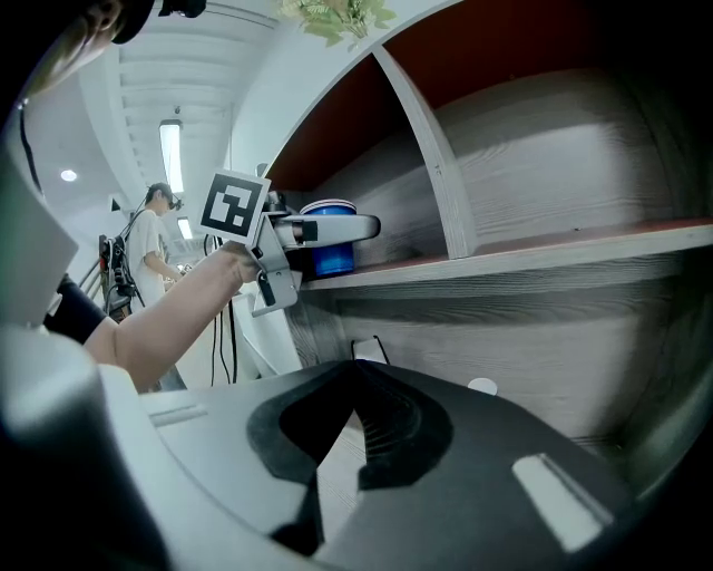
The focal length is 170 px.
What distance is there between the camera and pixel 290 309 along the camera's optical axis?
1.074 ft

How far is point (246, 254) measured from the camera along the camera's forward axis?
0.597 ft

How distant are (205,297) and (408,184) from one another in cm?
31.7

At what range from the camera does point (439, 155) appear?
0.293ft

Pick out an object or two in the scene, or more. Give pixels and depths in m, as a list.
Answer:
- blue cup (329, 251): 0.199 m

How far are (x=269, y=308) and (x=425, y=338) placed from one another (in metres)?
0.25

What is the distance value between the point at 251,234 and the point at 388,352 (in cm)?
32.2

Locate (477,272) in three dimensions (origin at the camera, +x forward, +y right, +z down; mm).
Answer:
(90, 72, -5)

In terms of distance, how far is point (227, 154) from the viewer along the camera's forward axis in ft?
3.58

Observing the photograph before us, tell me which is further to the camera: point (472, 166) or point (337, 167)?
point (337, 167)

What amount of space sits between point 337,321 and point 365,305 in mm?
106

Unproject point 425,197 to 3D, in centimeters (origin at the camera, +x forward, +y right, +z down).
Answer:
(22.1, 9.8, -12.2)

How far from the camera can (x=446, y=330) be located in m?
0.24

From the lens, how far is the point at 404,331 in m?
0.30

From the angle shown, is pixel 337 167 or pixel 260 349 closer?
pixel 337 167

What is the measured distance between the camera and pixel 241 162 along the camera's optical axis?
81.1 cm

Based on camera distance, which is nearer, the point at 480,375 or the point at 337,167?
the point at 480,375

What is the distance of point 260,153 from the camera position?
23.01 inches
